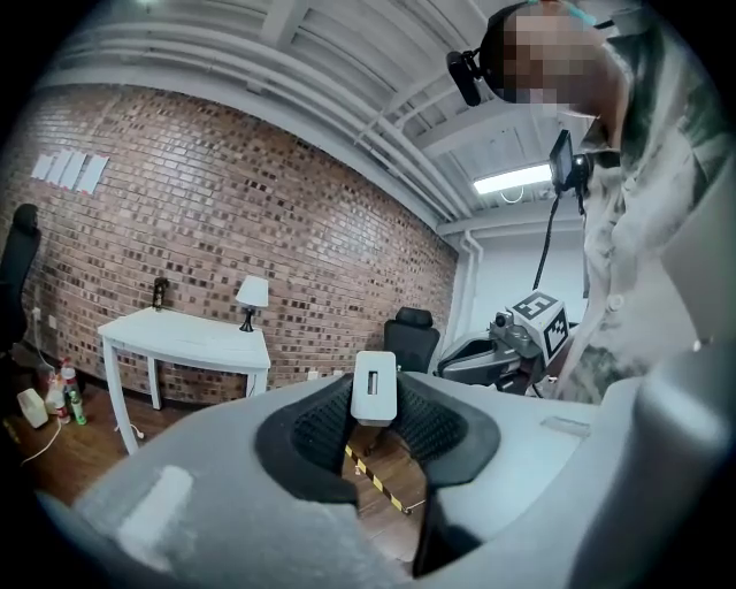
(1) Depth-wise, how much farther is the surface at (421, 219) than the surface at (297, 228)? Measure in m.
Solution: Roughly 0.86 metres.
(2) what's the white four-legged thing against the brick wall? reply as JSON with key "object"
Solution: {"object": "table"}
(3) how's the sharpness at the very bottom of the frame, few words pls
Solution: Soft and blurry
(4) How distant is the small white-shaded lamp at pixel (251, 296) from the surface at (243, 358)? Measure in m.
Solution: Roughly 0.42 metres.
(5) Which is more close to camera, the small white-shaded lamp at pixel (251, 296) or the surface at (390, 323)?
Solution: The small white-shaded lamp at pixel (251, 296).
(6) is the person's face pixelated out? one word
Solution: Yes
